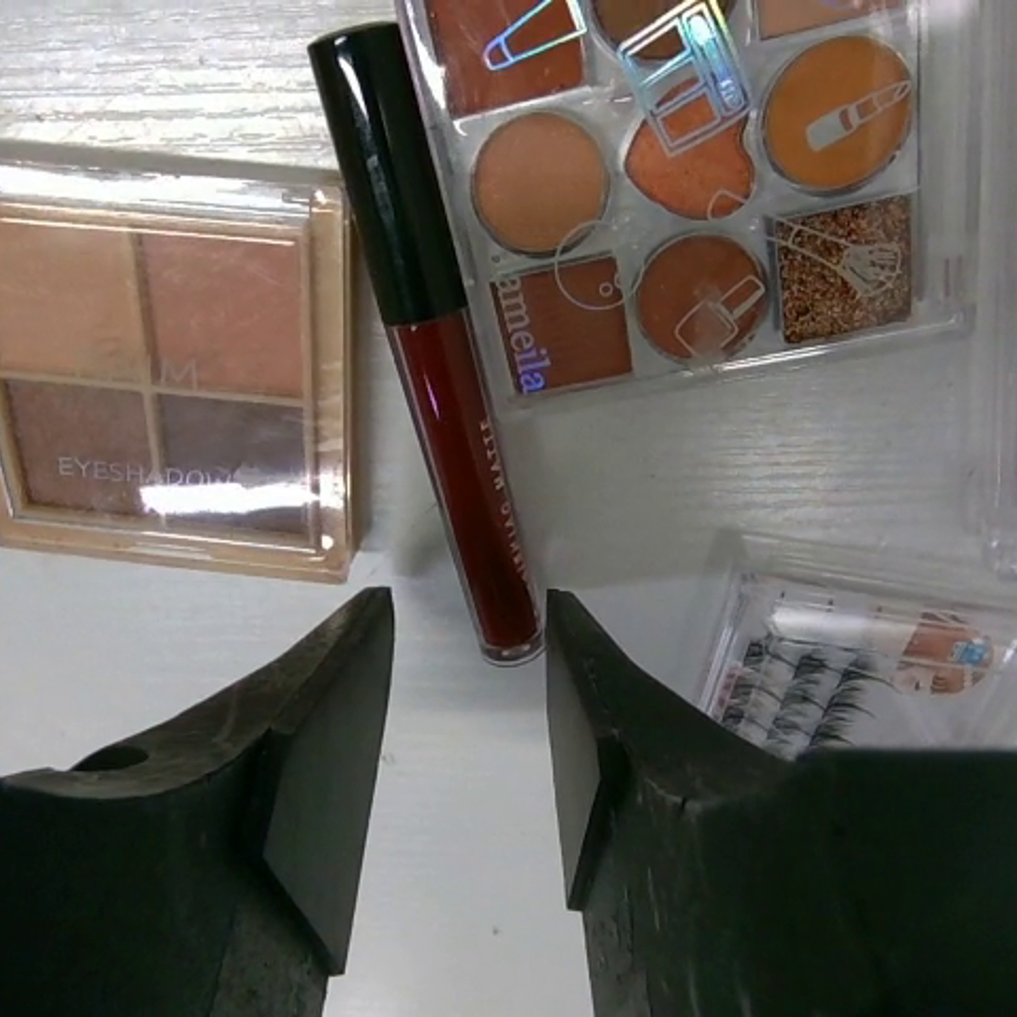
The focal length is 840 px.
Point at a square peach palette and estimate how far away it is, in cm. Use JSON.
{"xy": [136, 312], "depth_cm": 13.3}
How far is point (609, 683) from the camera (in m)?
0.099
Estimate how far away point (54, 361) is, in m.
0.138
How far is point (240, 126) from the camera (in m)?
0.122
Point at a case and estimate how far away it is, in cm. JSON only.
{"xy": [706, 189], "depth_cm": 11.9}
